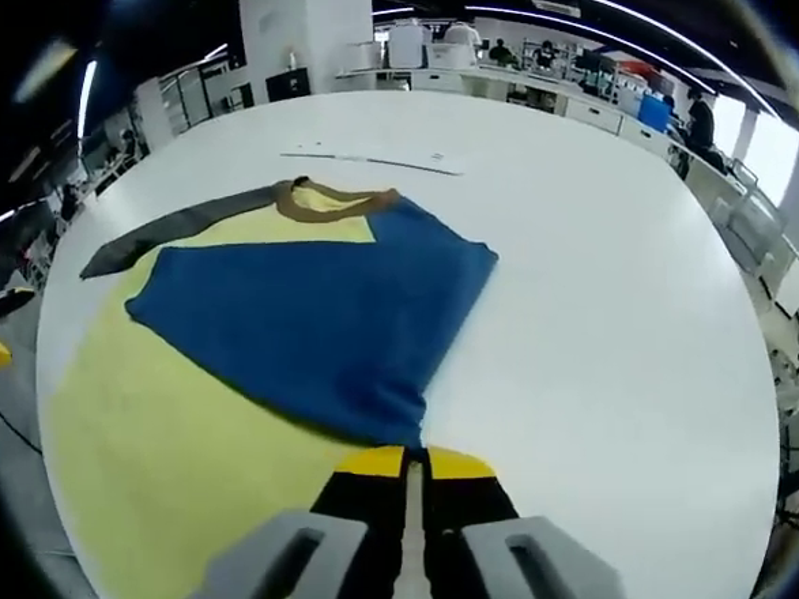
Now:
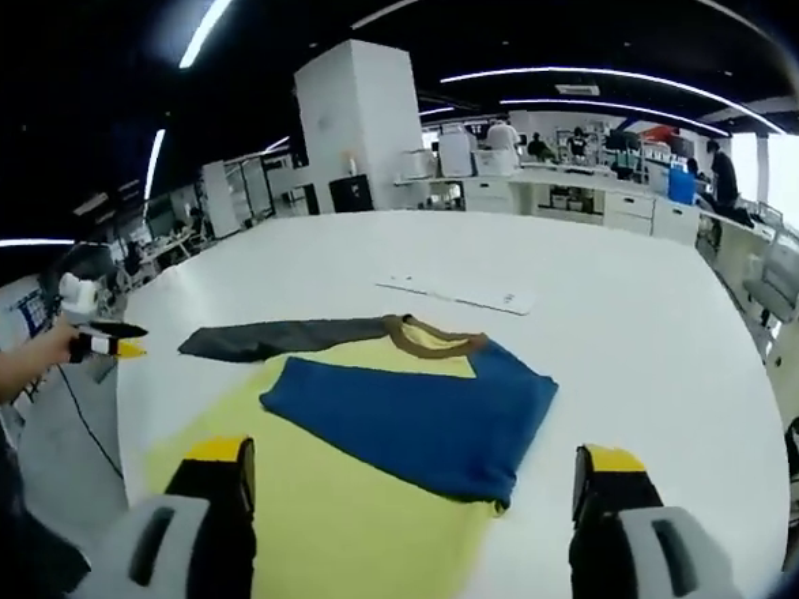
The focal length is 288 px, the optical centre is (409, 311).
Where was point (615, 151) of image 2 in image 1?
[585, 71]
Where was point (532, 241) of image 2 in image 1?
[478, 116]
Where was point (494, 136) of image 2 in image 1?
[453, 35]
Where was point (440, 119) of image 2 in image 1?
[396, 18]
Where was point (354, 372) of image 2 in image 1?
[224, 251]
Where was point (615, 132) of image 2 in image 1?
[590, 53]
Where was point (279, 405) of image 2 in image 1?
[143, 310]
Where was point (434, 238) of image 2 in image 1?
[362, 112]
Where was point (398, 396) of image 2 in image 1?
[263, 274]
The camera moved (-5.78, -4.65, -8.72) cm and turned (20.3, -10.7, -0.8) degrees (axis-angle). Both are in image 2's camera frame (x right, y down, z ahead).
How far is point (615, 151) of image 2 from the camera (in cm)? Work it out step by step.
Same point in image 1: (585, 71)
Lens distortion: too large to triangulate
Depth by eye ≈ 372.0 cm
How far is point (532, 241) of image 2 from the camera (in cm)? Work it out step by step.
Same point in image 1: (478, 116)
Lens distortion: too large to triangulate
Depth by eye ≈ 67.1 cm
